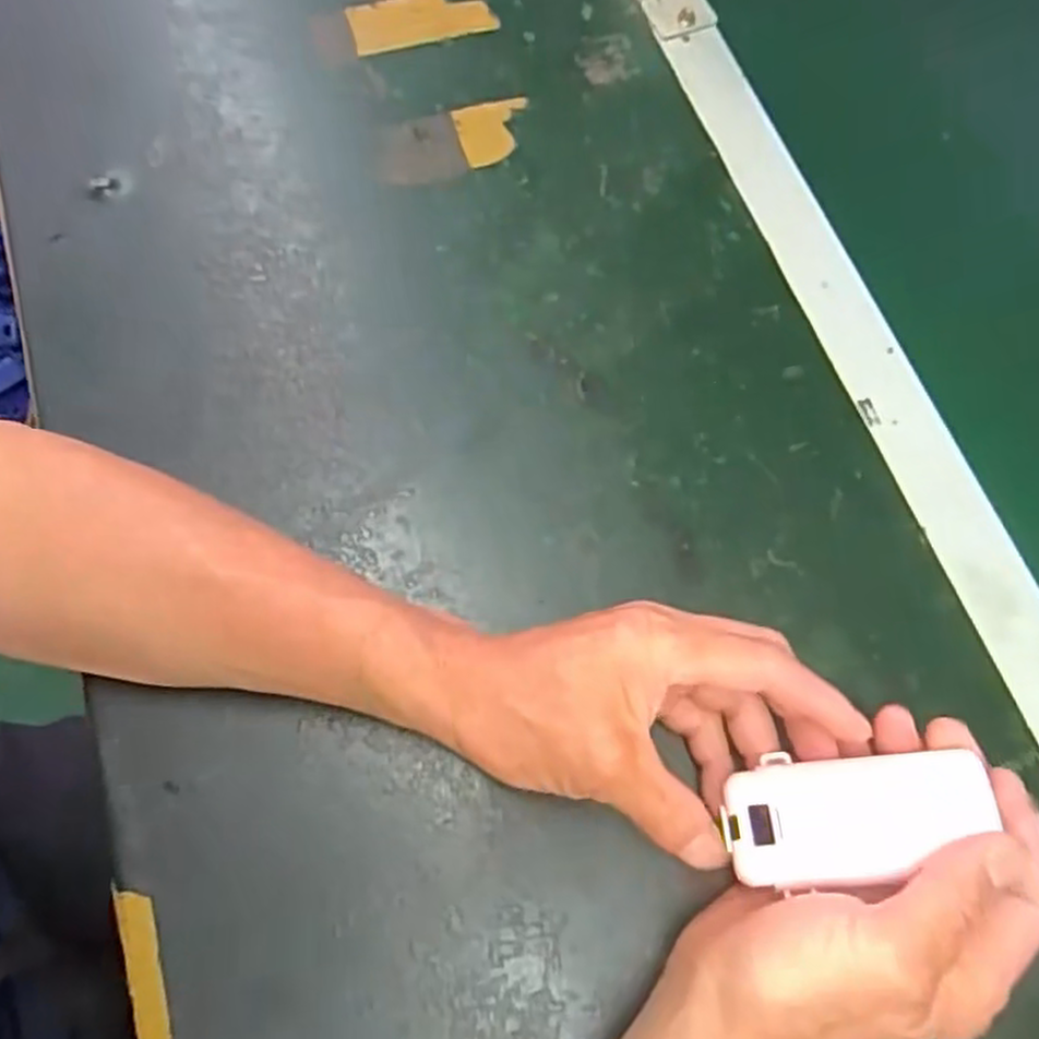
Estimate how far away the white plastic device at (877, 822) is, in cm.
30.0
